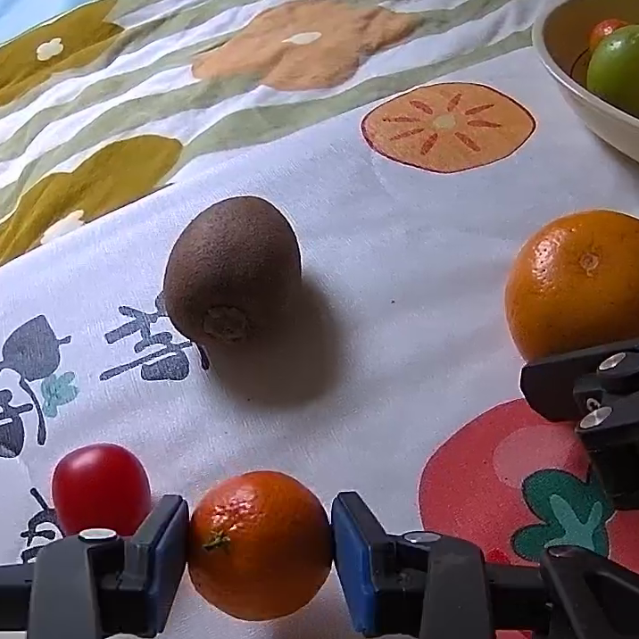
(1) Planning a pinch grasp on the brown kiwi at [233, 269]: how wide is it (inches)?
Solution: Something like 2.0 in.
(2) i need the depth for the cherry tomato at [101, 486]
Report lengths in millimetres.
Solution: Roughly 184 mm from the viewpoint.
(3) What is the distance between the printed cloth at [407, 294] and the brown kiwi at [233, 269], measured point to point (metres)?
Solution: About 0.064 m, straight-line.
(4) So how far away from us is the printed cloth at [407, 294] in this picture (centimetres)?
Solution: Approximately 23.6 cm.
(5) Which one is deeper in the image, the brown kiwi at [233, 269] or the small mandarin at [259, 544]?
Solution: The farther one is the brown kiwi.
